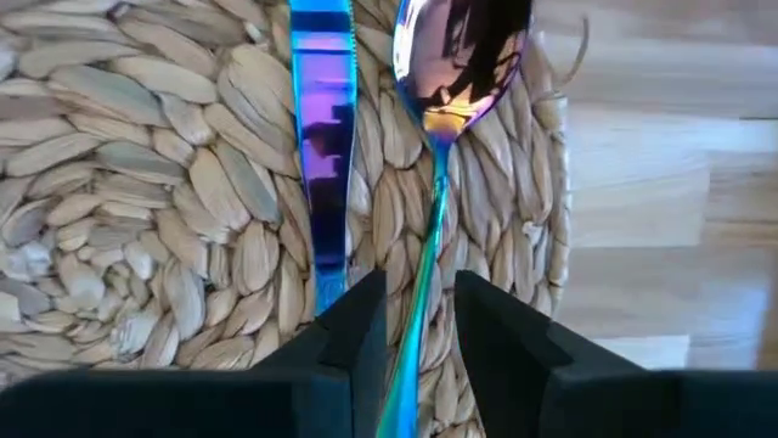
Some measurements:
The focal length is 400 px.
Question: Is it wrong to say that the iridescent spoon seen at (457, 35) sits right of the knife seen at (320, 20) from the camera's point of view?
Answer: no

Question: Would a robot be mistaken if it reported that the iridescent spoon seen at (457, 35) appears left of the knife seen at (320, 20) in the camera image?
Answer: yes

